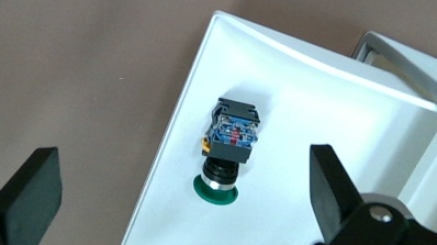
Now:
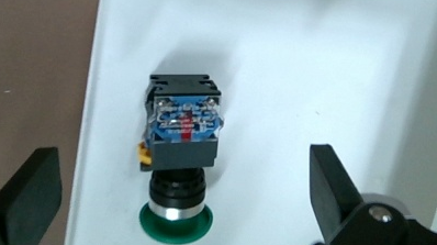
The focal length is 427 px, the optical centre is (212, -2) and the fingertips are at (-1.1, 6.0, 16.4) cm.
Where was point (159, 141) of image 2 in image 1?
[217, 140]
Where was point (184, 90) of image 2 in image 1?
[238, 114]
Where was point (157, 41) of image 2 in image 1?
[228, 78]
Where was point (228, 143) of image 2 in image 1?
[258, 152]
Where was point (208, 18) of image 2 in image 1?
[263, 71]
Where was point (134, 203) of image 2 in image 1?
[191, 172]
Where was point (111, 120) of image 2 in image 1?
[189, 118]
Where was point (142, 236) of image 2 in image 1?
[192, 193]
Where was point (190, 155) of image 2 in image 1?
[233, 153]
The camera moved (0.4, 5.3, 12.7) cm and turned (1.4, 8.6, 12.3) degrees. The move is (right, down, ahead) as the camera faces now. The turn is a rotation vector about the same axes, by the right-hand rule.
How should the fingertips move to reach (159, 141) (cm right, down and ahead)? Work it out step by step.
Same point in image 1: (217, 140)
Lens distortion: small
With the camera's turn undone = (217, 140) rotated by (-1.4, -8.6, -12.3) degrees = (185, 155)
Disparity in x = 185 − 159 = 26 px
Pixels from centre = 185 − 212 = -27 px
Depth = (focal length × move right − pixels from centre × move ahead) ÷ disparity = (427 × 0.4 − (-27) × 12.7) ÷ 26 = (170.8 − (-342.9)) ÷ 26 = 513.7 ÷ 26 = 19.8 cm
Right of the camera = (x − centre x) × depth ÷ focal length = (159 − 212) × 19.8 ÷ 427 = -2.5 cm
Down from the camera = (y − centre y) × depth ÷ focal length = (141 − (-2)) × 19.8 ÷ 427 = 6.6 cm
Offset = (right, down, depth) − fingertips = (-2.5, 6.6, 19.8) − (-1.1, 6.0, 16.4) = (-1.4, 0.6, 3.4) cm
Between the fingers? no
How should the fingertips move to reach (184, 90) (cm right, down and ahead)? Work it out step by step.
Same point in image 1: (238, 114)
Lens distortion: small
With the camera's turn undone = (238, 114) rotated by (-1.4, -8.6, -12.3) degrees = (200, 124)
Disparity in y = 124 − 90 = 34 px
Pixels from centre = 124 − (-2) = 126 px
Depth = (focal length × move down − pixels from centre × move ahead) ÷ disparity = (427 × 5.3 − 126 × 12.7) ÷ 34 = (2263.1 − 1600.2) ÷ 34 = 662.9 ÷ 34 = 19.5 cm
Right of the camera = (x − centre x) × depth ÷ focal length = (184 − 212) × 19.5 ÷ 427 = -1.3 cm
Down from the camera = (y − centre y) × depth ÷ focal length = (90 − (-2)) × 19.5 ÷ 427 = 4.2 cm
Offset = (right, down, depth) − fingertips = (-1.3, 4.2, 19.5) − (-1.1, 6.0, 16.4) = (-0.2, -1.8, 3.1) cm
Between the fingers? no
